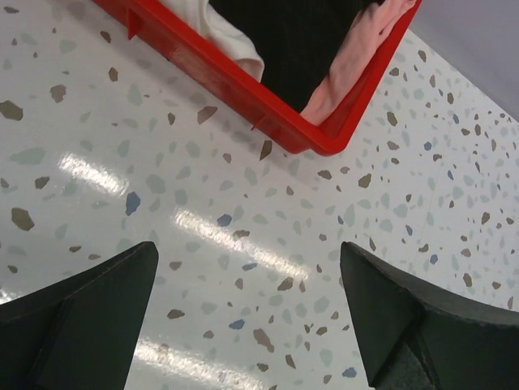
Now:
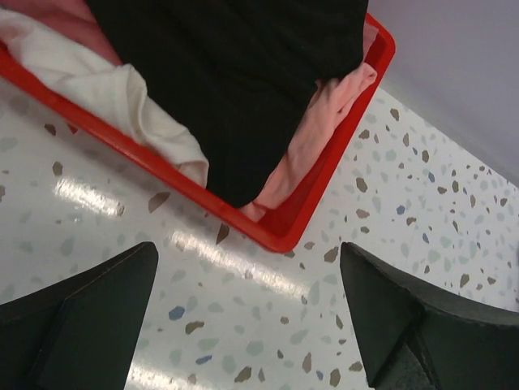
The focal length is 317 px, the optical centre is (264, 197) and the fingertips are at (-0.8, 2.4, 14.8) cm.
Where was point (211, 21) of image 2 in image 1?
out of view
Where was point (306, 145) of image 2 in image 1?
[348, 63]
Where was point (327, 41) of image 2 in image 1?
out of view
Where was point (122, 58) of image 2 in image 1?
out of view
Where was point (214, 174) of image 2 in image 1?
[267, 77]
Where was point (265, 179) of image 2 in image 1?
[311, 91]
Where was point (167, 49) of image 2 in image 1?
out of view
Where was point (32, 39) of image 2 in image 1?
out of view
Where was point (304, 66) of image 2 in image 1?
out of view
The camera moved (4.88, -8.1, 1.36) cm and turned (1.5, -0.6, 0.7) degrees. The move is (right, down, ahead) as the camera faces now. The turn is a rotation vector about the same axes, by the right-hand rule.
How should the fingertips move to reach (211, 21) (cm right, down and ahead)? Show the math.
In image 1: out of view, so can't triangulate
Depth ~ 23.9 cm
Right of the camera = (x - centre x) * depth / focal length = (211 - 264) * 23.9 / 317 = -4.0 cm
Down from the camera = (y - centre y) * depth / focal length = (21 - 197) * 23.9 / 317 = -13.3 cm
Offset = (right, down, depth) - fingertips = (-4.0, -13.3, 23.9) - (-0.8, 2.4, 14.8) = (-3.2, -15.7, 9.1) cm
Between the fingers? no
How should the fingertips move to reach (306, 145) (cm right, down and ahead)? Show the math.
In image 1: (348, 63)
Lens distortion: small
Corrected for the turn = (348, 63) rotated by (-1.5, 0.6, -0.7) degrees = (349, 71)
Shift in y = 71 - 145 = -74 px
Pixels from centre = 71 - 197 = -126 px
Depth = (focal length * move down - pixels from centre * move ahead) / shift = (317 * (-8.1) - (-126) * 1.36) / (-74) = (-2567.7 - (-171.36)) / (-74) = -2396.34 / (-74) = 32.4 cm
Right of the camera = (x - centre x) * depth / focal length = (306 - 264) * 32.4 / 317 = 4.3 cm
Down from the camera = (y - centre y) * depth / focal length = (145 - 197) * 32.4 / 317 = -5.3 cm
Offset = (right, down, depth) - fingertips = (4.3, -5.3, 32.4) - (-0.8, 2.4, 14.8) = (5.1, -7.7, 17.6) cm
Between the fingers? no
